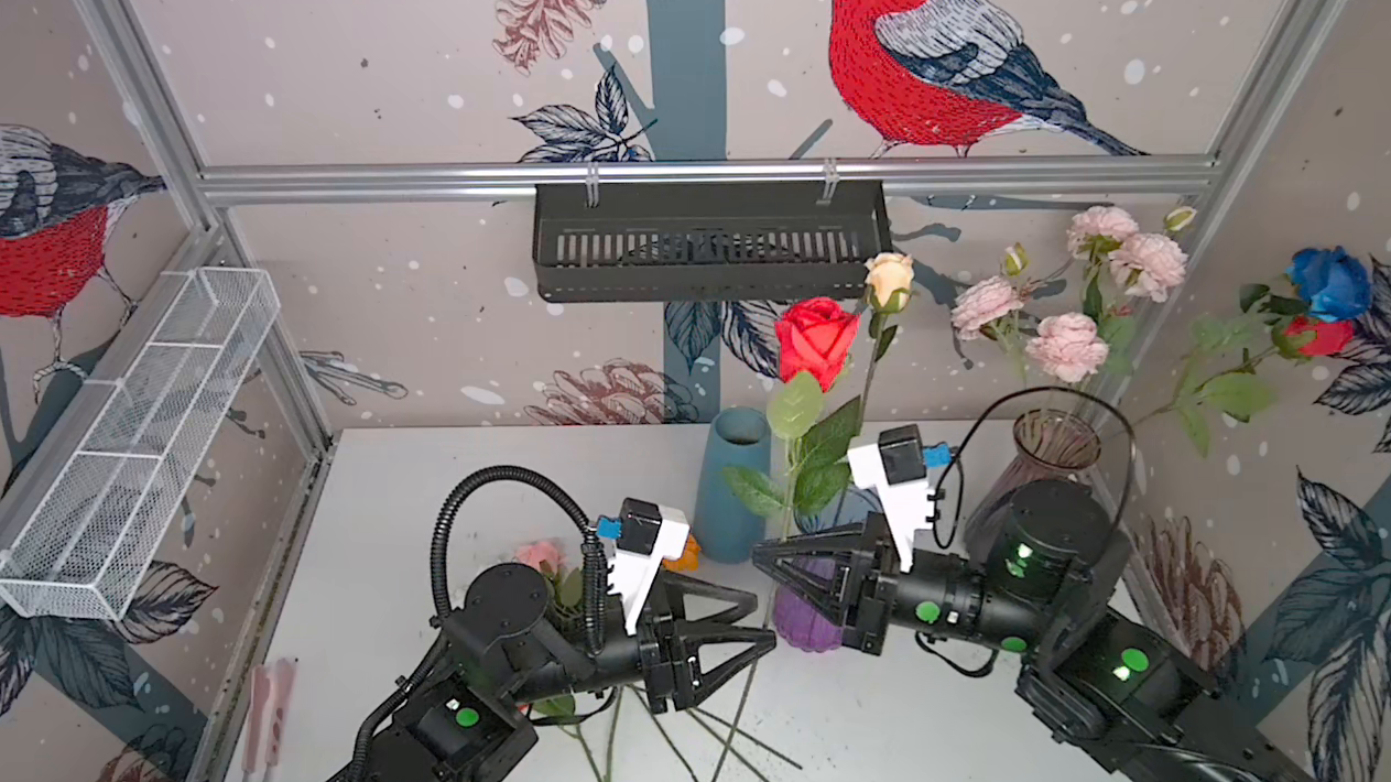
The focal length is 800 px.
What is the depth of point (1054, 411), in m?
0.966
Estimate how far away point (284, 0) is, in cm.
83.6
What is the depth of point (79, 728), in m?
0.782
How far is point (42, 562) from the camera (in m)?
0.692
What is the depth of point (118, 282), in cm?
85.9
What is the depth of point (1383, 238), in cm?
73.2
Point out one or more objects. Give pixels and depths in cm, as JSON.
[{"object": "red artificial rose", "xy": [1219, 376], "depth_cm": 81.4}, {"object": "blue artificial rose", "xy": [1332, 284], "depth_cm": 72.9}, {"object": "black hanging basket shelf", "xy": [675, 237], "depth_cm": 110.3}, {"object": "white wire mesh basket", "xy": [79, 565], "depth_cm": 70.2}]
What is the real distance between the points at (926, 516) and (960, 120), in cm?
62.9
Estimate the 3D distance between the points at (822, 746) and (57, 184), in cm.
97.9
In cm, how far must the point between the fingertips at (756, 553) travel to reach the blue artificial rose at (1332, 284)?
60.4
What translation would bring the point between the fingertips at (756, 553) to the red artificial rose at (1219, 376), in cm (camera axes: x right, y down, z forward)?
49.8, -16.6, 21.7
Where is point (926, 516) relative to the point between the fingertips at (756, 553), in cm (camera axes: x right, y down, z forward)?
11.1, -2.9, -4.9
